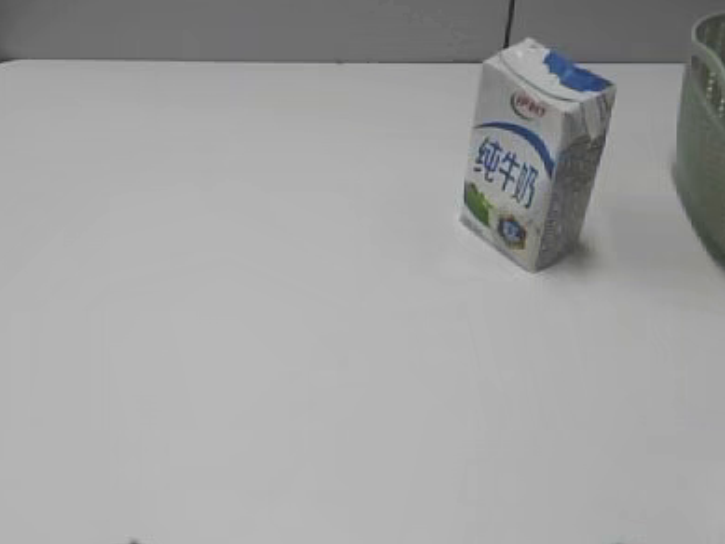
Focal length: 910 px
- From this photo, how wide is the blue-and-white carton?
A: 10.6 centimetres
B: 3.2 centimetres
C: 4.8 centimetres
D: 7.2 centimetres
- D: 7.2 centimetres
- What is the depth value of the blue-and-white carton?
A: 26.3 centimetres
B: 46.4 centimetres
- B: 46.4 centimetres
- What's the real length of the blue-and-white carton, longest dimension?
A: 11.2 centimetres
B: 6.4 centimetres
- A: 11.2 centimetres
